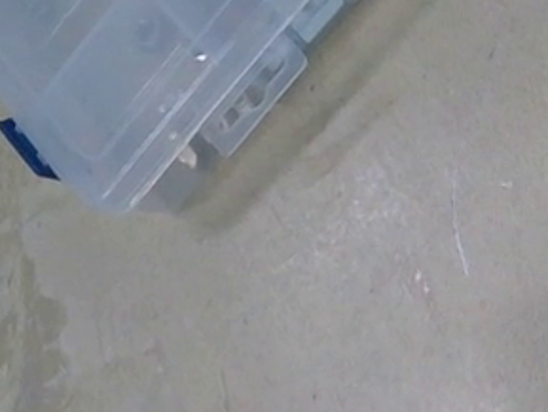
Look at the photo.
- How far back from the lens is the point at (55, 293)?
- 35.6 cm.
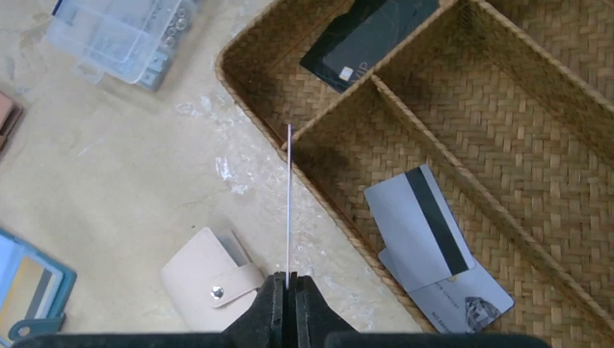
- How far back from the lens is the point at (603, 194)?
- 29.2 cm.
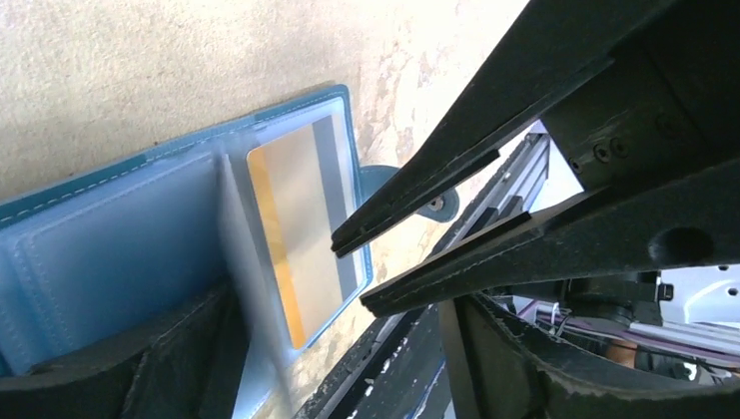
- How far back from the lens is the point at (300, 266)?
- 17.5 cm.
